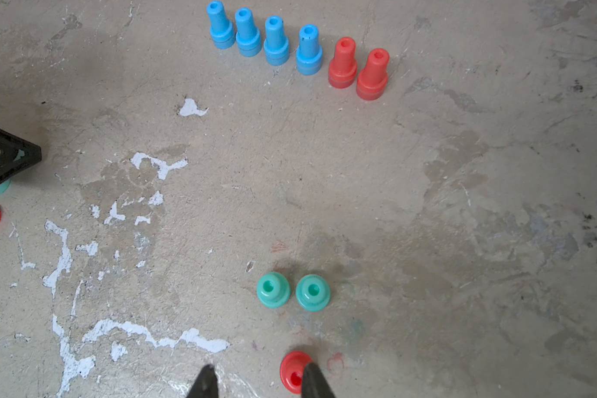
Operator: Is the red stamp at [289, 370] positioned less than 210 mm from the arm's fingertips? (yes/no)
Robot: yes
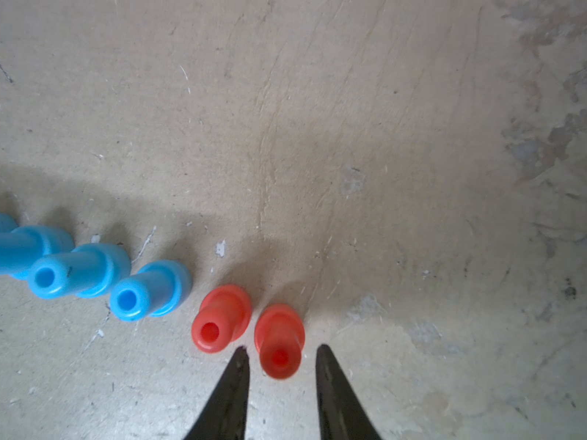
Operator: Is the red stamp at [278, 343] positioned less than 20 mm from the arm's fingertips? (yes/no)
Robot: yes
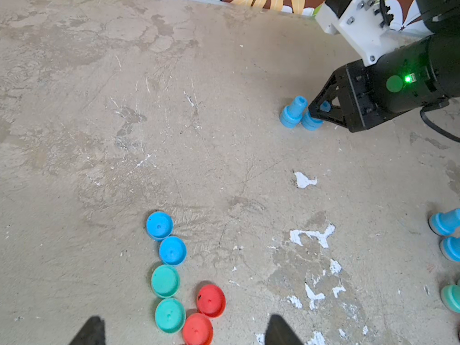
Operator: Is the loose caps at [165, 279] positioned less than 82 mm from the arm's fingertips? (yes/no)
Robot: no
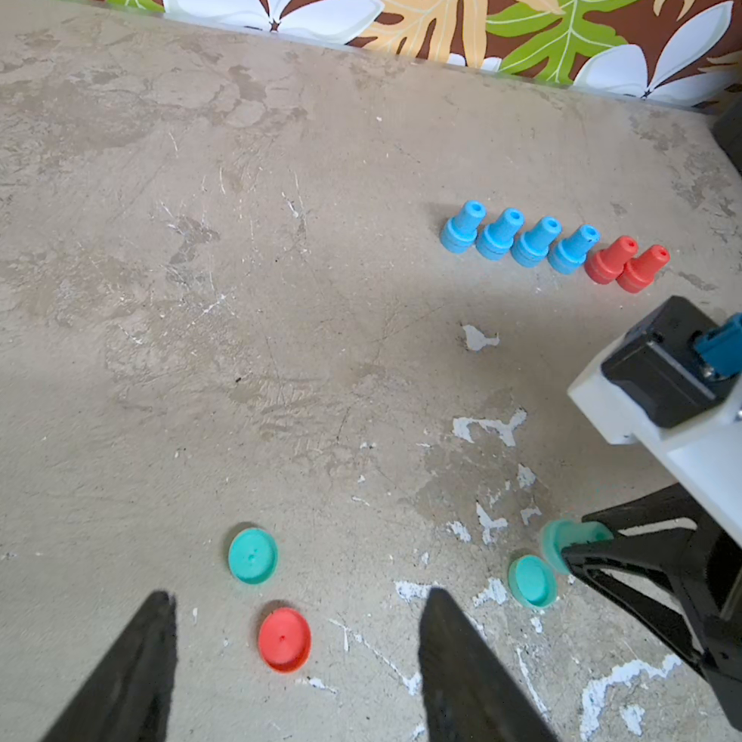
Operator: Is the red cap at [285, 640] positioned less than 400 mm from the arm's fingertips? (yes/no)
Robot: yes
